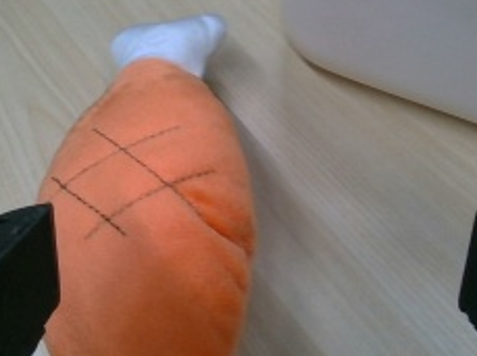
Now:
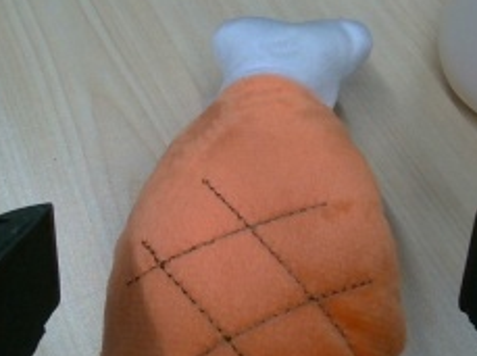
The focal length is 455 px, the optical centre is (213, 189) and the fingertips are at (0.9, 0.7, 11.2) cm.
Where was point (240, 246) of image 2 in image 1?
[116, 161]
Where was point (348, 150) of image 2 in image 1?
[201, 95]
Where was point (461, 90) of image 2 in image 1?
[309, 55]
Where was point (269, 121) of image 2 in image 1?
[140, 84]
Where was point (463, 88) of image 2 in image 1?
[309, 53]
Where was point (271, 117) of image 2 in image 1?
[142, 81]
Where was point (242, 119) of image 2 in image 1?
[122, 87]
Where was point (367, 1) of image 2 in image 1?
[237, 6]
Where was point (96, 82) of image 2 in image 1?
[31, 98]
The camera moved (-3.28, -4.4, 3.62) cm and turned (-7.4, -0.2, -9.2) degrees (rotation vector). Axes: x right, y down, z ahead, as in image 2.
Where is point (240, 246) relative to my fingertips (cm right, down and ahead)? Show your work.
In image 1: (116, 161)
Lens distortion: small
Corrected for the turn = (116, 161) rotated by (7.4, 0.2, 9.2) degrees = (126, 86)
Disparity in y = 86 - 246 = -160 px
Pixels from centre = 86 - 189 = -103 px
Depth = (focal length · move down - pixels from centre · move ahead) / disparity = (455 · (-4.4) - (-103) · 3.62) / (-160) = (-2002 - (-372.86)) / (-160) = -1629.14 / (-160) = 10.2 cm
Right of the camera = (x - centre x) · depth / focal length = (240 - 213) · 10.2 / 455 = 0.6 cm
Down from the camera = (y - centre y) · depth / focal length = (246 - 189) · 10.2 / 455 = 1.3 cm
Offset = (right, down, depth) - fingertips = (0.6, 1.3, 10.2) - (0.9, 0.7, 11.2) = (-0.3, 0.6, -1.0) cm
Between the fingers? yes
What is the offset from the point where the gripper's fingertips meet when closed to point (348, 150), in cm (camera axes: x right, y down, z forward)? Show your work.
In image 1: (201, 95)
Lens distortion: small
Corrected for the turn = (201, 95) rotated by (7.4, 0.2, 9.2) degrees = (223, 31)
Disparity in x = 223 - 348 = -125 px
Pixels from centre = 223 - 213 = 10 px
Depth = (focal length · move right - pixels from centre · move ahead) / disparity = (455 · (-3.28) - 10 · 3.62) / (-125) = (-1492.4 - 36.2) / (-125) = -1528.6 / (-125) = 12.2 cm
Right of the camera = (x - centre x) · depth / focal length = (348 - 213) · 12.2 / 455 = 3.6 cm
Down from the camera = (y - centre y) · depth / focal length = (150 - 189) · 12.2 / 455 = -1.0 cm
Offset = (right, down, depth) - fingertips = (3.6, -1.0, 12.2) - (0.9, 0.7, 11.2) = (2.7, -1.7, 1.0) cm
Between the fingers? maybe
